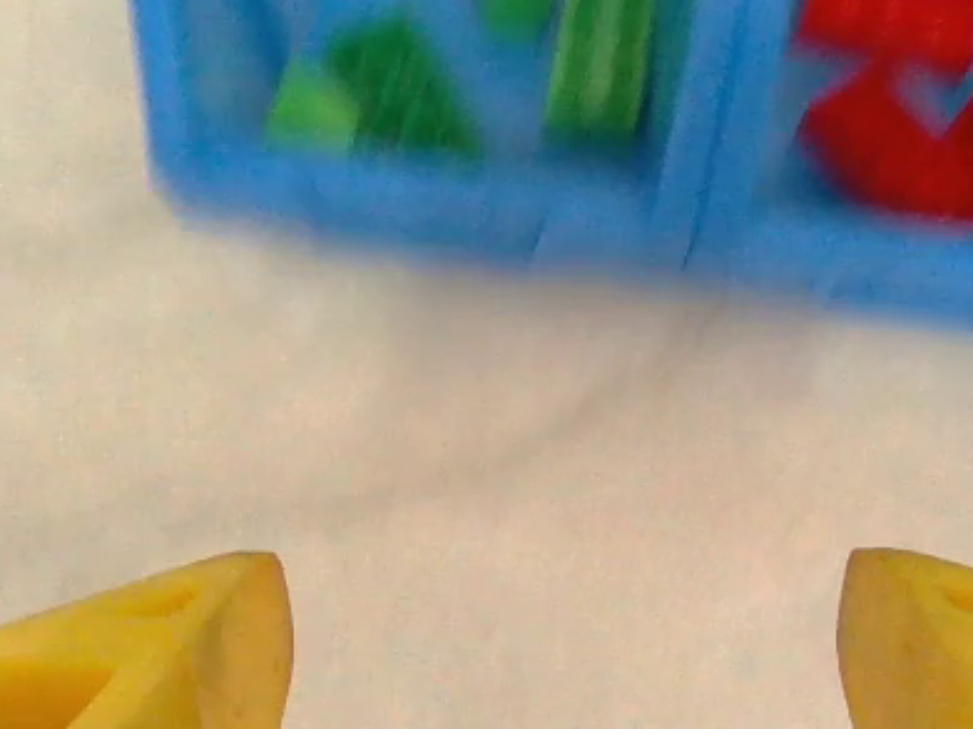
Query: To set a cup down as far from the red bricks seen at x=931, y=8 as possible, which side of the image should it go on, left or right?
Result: left
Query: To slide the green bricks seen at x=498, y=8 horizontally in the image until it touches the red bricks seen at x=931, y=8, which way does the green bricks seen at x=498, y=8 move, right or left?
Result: right
